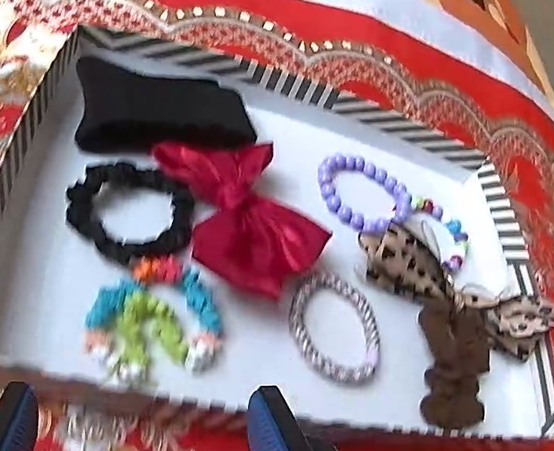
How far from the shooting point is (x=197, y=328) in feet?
0.70

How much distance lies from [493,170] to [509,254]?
73 millimetres

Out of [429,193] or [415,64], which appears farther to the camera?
[415,64]

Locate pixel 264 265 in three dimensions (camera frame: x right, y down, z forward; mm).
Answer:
(-5, 18, 219)

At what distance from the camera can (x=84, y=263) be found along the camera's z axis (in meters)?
0.21

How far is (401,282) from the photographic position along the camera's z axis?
0.27m

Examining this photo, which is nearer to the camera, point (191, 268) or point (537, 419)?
point (191, 268)

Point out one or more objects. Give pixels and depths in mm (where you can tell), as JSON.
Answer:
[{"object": "purple bead bracelet", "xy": [363, 188]}, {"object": "black scrunchie", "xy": [124, 211], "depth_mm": 238}, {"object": "grey coil ring", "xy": [335, 330]}, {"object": "red bow", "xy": [248, 222], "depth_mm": 243}]

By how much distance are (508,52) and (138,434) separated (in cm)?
54.4

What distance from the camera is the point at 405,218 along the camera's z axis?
30.8cm

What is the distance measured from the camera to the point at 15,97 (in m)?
0.26

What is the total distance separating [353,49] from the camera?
1.273ft

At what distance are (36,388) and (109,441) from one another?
38mm

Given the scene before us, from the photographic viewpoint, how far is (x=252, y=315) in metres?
0.23

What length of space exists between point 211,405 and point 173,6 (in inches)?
11.45

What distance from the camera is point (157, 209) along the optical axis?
24.8 cm

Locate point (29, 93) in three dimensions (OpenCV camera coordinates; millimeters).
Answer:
(-150, -88, 268)

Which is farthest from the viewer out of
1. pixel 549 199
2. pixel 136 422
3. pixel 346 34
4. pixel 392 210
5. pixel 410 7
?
pixel 549 199
